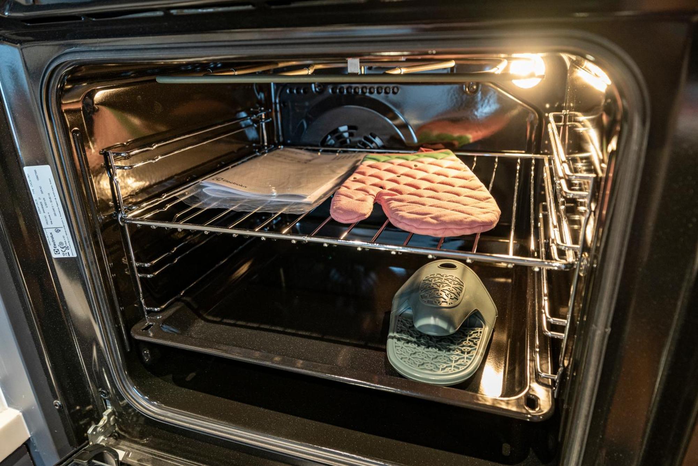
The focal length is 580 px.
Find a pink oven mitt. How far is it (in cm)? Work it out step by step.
Location: (417, 194)
Edge pixels: (340, 186), (495, 203)
Size in pixels = √((495 − 340)² + (203 − 186)²) = 156 px
True size ≈ 16.1 cm
Distance = focal length × true size / size in pixels = 580 × 16.1 / 156 = 59.9 cm
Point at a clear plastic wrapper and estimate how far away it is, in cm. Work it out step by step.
Location: (275, 181)
Edge pixels: (180, 198), (358, 164)
Size in pixels = √((358 − 180)² + (198 − 164)²) = 181 px
True size ≈ 20.2 cm
Distance = focal length × true size / size in pixels = 580 × 20.2 / 181 = 64.7 cm
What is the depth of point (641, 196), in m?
0.375
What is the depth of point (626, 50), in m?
0.358
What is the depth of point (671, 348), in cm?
39.4
